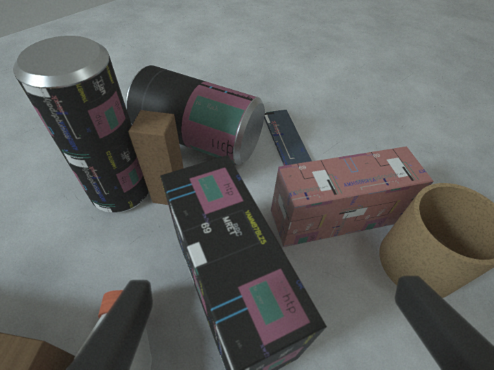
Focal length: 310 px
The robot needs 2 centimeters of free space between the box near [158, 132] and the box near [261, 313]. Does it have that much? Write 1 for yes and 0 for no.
1

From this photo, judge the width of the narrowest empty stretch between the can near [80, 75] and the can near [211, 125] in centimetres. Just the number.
3

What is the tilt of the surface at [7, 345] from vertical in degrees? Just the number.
90

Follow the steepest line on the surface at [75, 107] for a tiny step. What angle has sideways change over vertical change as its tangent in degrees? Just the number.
0

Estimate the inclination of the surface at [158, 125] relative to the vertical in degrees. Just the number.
90

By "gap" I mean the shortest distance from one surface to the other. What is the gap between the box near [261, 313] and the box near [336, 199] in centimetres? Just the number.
3

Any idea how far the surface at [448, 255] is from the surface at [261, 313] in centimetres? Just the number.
13

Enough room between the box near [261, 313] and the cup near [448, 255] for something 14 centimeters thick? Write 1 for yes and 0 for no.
0

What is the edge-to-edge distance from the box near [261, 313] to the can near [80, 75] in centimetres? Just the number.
5

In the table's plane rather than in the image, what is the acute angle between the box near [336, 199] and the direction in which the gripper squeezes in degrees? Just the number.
12

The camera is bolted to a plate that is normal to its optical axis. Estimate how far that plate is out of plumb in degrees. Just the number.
52

